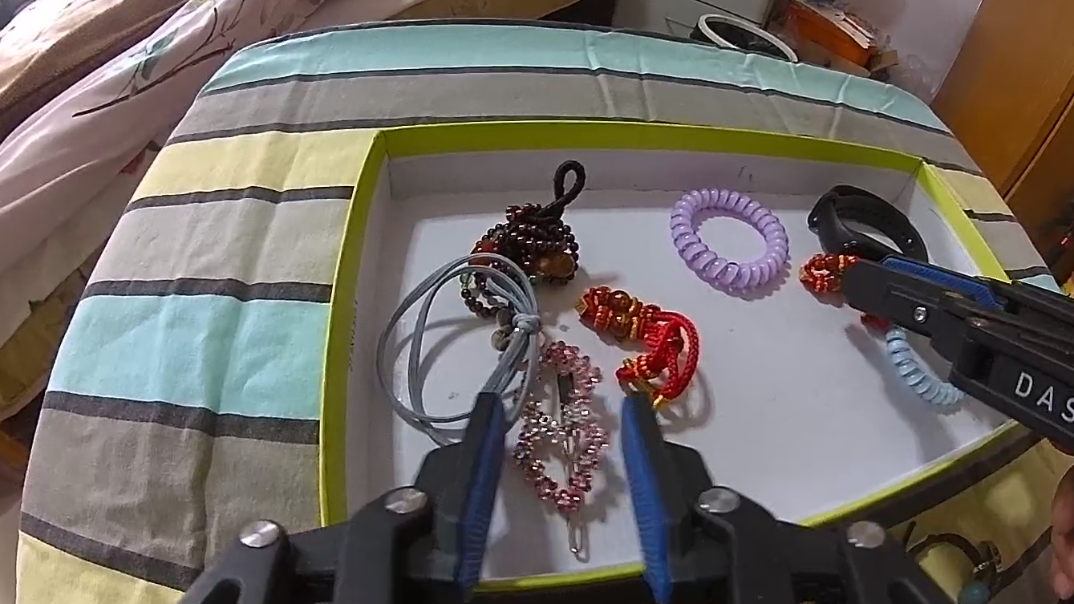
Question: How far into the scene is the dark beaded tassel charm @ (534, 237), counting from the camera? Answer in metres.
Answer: 0.159 metres

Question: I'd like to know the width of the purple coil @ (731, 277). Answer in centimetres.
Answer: 5.0 centimetres

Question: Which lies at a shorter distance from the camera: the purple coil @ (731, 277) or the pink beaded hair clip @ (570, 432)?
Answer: the pink beaded hair clip

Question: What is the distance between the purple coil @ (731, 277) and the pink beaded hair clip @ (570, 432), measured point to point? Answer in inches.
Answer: 3.3 inches

